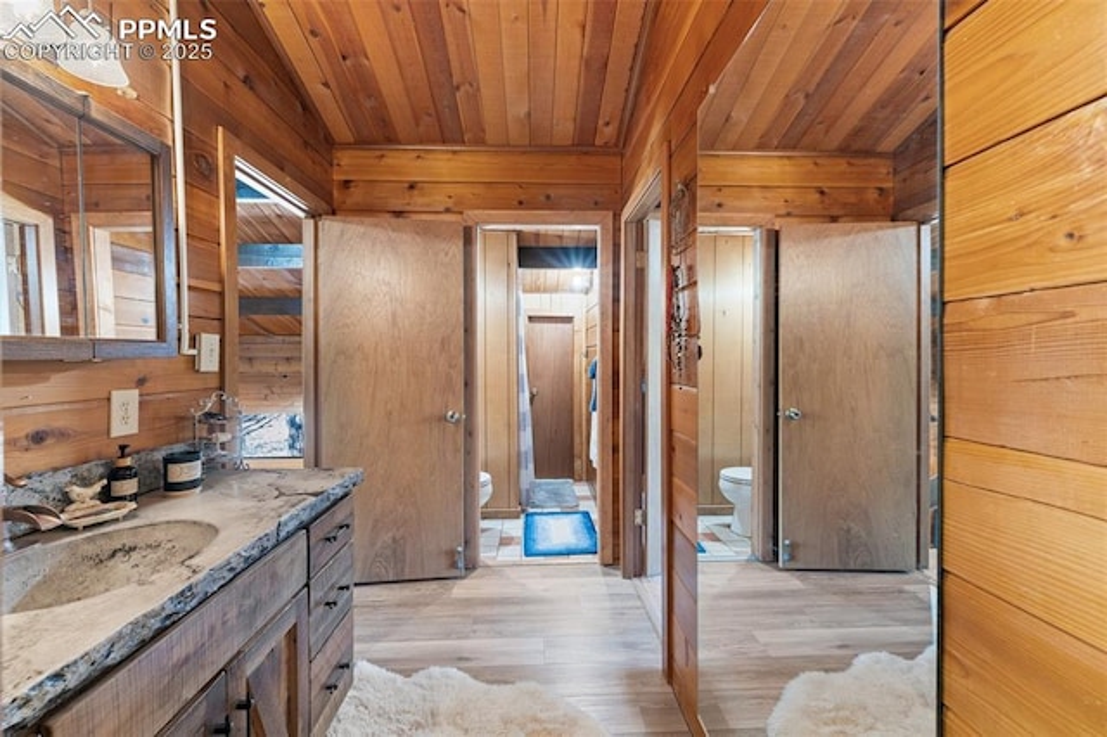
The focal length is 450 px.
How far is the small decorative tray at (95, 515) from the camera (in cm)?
106.8
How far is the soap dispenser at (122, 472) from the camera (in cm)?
119.9
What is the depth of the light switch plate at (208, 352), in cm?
161.2
